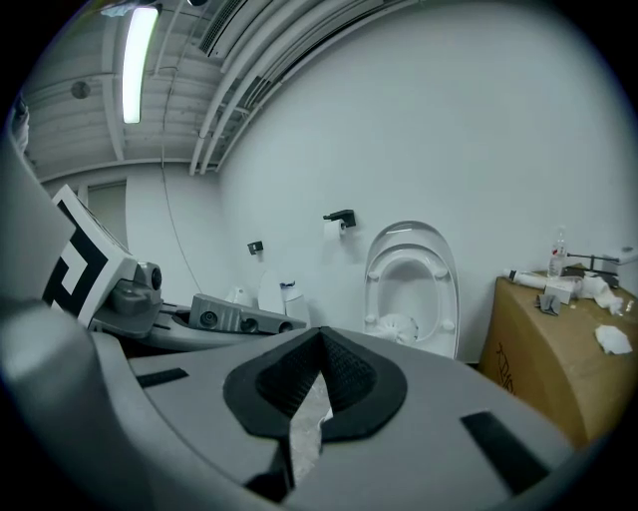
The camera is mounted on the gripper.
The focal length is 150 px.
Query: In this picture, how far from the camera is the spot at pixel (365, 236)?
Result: 88.1 cm
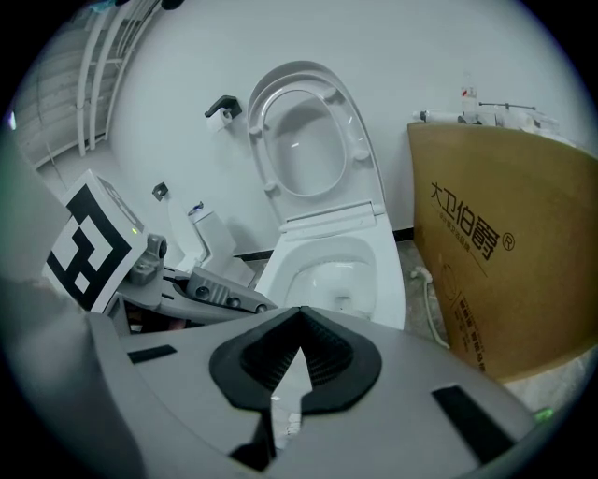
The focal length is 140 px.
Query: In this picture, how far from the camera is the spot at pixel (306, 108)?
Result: 36.3 cm
